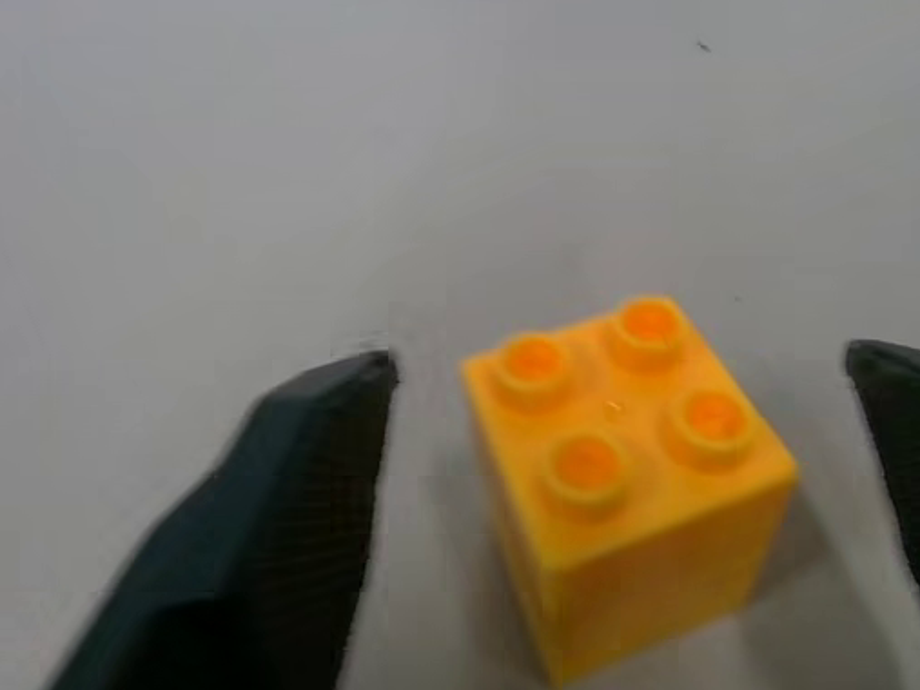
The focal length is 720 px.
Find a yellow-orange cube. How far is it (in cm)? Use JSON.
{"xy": [641, 480], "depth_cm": 8.5}
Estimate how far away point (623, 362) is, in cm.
9.6
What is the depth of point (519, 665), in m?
0.10
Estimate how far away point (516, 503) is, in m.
0.08
